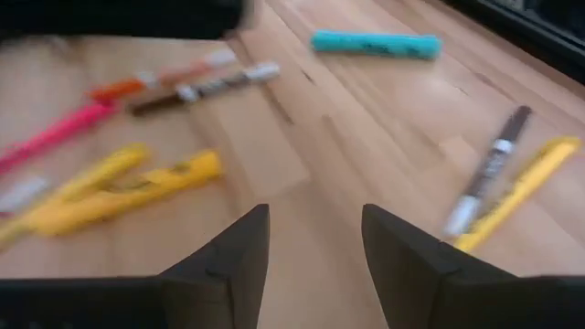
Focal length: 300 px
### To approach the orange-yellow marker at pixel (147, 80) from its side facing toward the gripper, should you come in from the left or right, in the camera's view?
right

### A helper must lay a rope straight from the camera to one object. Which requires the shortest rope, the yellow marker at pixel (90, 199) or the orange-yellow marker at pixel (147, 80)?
the yellow marker

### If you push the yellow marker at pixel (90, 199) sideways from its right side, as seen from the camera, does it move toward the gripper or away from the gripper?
away from the gripper

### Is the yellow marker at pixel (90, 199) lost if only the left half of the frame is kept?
no

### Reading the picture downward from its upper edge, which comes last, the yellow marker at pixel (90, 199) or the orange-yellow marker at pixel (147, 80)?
the yellow marker

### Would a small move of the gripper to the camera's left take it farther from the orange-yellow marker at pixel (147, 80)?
no

